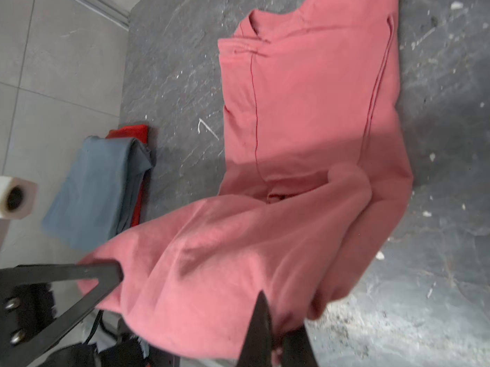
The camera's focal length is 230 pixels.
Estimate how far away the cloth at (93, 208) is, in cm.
44.5
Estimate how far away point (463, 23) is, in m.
0.21
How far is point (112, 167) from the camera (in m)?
0.44
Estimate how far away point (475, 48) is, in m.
0.20
